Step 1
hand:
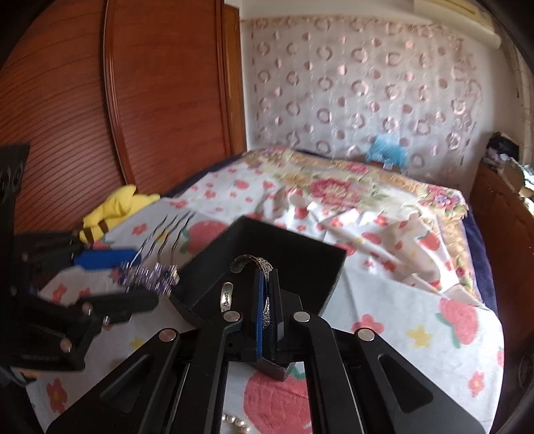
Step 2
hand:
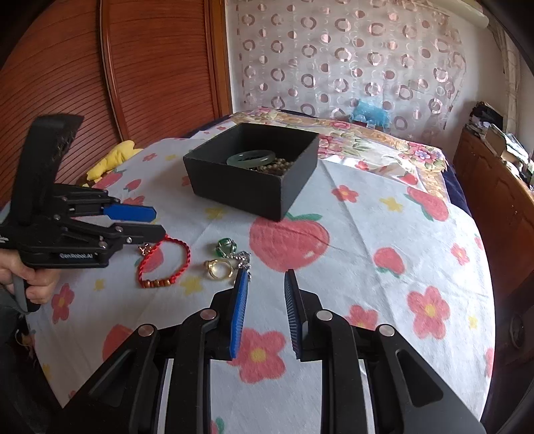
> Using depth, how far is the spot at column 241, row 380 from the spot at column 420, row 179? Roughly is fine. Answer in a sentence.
Going straight from the spot at column 241, row 380 to the spot at column 420, row 179 covers 105 centimeters.
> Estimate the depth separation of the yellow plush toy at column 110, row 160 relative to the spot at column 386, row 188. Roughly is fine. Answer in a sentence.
Behind the spot at column 386, row 188, at a greater camera distance, sits the yellow plush toy at column 110, row 160, by 25 centimeters.
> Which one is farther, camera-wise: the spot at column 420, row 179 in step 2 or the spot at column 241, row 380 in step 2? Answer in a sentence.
Of the spot at column 420, row 179 in step 2 and the spot at column 241, row 380 in step 2, the one with the larger depth is the spot at column 420, row 179 in step 2.
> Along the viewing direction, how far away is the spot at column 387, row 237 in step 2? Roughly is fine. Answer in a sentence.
From the lens, the spot at column 387, row 237 in step 2 is about 19 centimeters away.
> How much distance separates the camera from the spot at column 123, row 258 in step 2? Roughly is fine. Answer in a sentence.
Along the camera's viewing axis, the spot at column 123, row 258 in step 2 is 19 centimeters out.
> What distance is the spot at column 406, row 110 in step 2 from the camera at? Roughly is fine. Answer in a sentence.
The z-distance from the camera to the spot at column 406, row 110 in step 2 is 133 centimeters.
